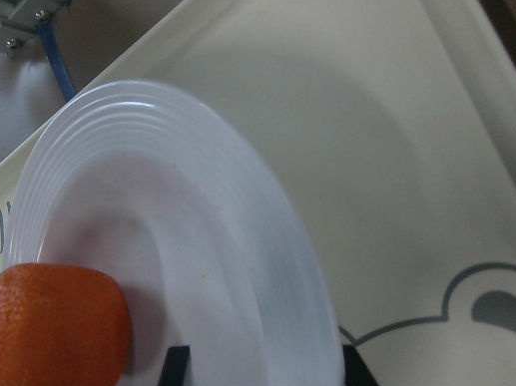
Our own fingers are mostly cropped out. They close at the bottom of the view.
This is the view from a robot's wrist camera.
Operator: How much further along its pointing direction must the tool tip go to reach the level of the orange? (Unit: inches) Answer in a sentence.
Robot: The forward distance from the fingertips along the tool axis to the orange is 1.4 inches.
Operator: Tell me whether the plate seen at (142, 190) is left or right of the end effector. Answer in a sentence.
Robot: The plate is positioned to the gripper's left.
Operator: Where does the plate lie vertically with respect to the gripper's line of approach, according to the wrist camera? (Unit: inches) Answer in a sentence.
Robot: For the arm to point straight at the plate, its up/down shift in the gripper's own frame is 2.3 inches up.
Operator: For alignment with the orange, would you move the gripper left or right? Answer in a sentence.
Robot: To grasp the orange, the jaws have to slide left.
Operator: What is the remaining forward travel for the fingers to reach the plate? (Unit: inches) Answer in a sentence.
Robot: The remaining forward travel before the fingers are even with the plate is 2.6 inches.
